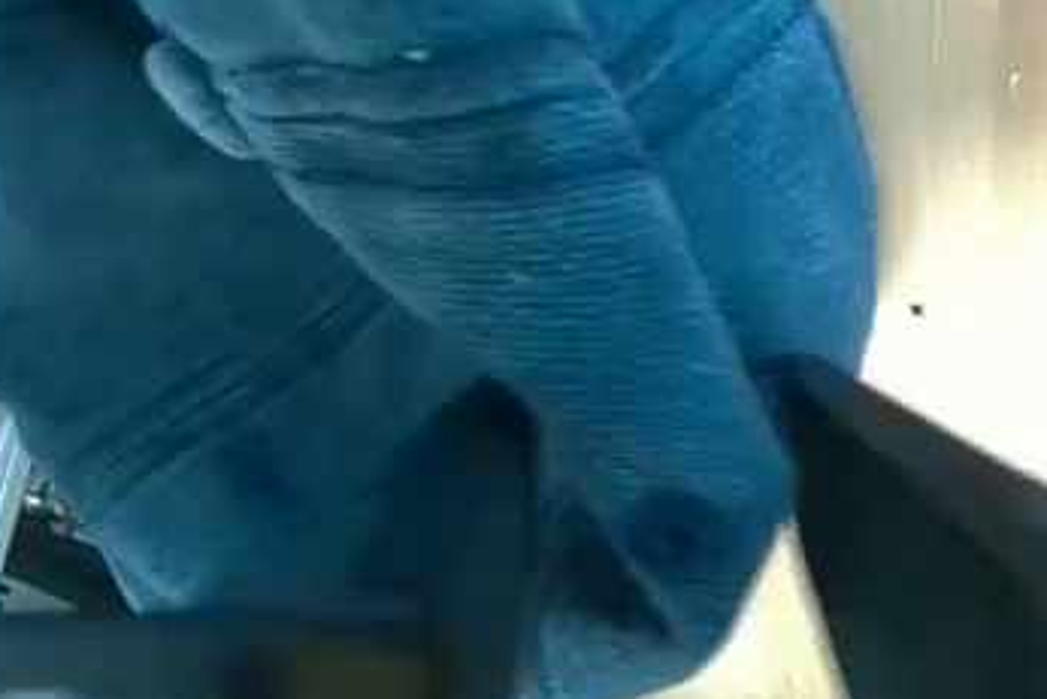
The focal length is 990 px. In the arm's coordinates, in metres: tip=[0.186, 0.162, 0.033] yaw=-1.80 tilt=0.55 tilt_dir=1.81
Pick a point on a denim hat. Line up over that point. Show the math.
Denim hat: pixel (649, 455)
Where the gripper would land: (682, 416)
Error right in the image ≈ 0.002 m
Error up in the image ≈ 0.007 m, ignoring height (the point only appears below the landing spot because of the viewpoint)
Image right, in the arm's axes = (cos(yaw), sin(yaw)) = (cos(-1.80), sin(-1.80)) = (-0.227, -0.974)
Image up, in the arm's axes = (-sin(yaw), cos(yaw)) = (0.974, -0.227)
Move = error right × image right + error up × image up = 0.002 × (-0.227, -0.974) + 0.007 × (0.974, -0.227) = (0.006, -0.004) m
Goal = tip + move = (0.186, 0.162) + (0.006, -0.004) = (0.192, 0.158) m
Distance to move = √(0.006² + (-0.004)²) = 0.007 m
Lined up before moving (within 0.02 m)? 0.007 < 0.02, so yes
